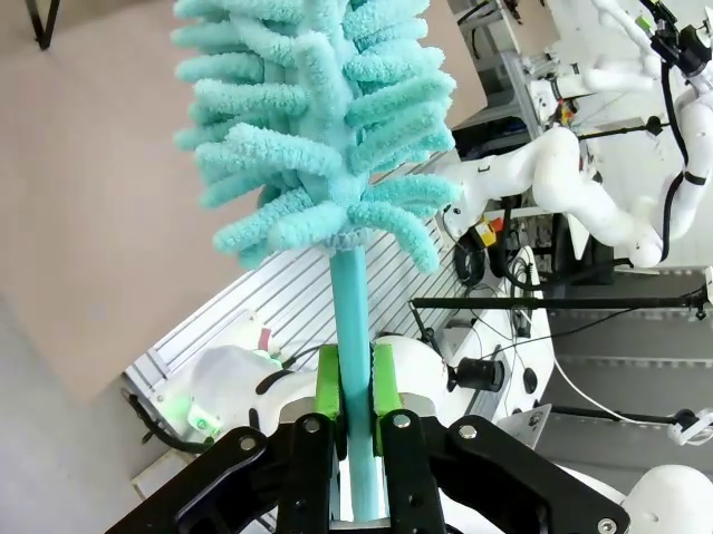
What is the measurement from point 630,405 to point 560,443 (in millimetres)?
592

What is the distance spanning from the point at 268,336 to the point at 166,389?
210 millimetres

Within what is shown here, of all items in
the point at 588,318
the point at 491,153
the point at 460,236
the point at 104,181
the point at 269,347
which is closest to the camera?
the point at 104,181

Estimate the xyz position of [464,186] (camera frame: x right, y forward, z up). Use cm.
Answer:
(28.6, 103.9, 21.4)

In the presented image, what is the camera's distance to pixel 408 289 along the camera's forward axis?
1.017 m

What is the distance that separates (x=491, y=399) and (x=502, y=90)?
6.591ft

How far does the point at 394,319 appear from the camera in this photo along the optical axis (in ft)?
3.201

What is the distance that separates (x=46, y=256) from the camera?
0.353 metres

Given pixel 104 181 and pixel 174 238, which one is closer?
pixel 104 181

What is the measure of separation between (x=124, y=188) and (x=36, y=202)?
11.2cm

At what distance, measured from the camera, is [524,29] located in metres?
1.706

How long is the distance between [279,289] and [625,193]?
11.020 feet

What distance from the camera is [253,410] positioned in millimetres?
492

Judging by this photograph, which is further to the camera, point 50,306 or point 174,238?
point 174,238

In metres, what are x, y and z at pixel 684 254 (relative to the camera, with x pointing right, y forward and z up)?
(3.111, 2.962, 0.134)

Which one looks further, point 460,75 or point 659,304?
point 460,75

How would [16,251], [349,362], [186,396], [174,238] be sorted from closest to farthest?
[349,362] → [16,251] → [174,238] → [186,396]

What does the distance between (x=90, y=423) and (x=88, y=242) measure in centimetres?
99.7

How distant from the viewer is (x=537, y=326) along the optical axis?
1.377 metres

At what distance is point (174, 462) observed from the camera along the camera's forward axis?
1.177 m

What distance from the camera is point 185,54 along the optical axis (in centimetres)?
46.9

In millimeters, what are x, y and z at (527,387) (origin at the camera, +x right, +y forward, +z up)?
(600, 1301, -422)

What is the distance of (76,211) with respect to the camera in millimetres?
379
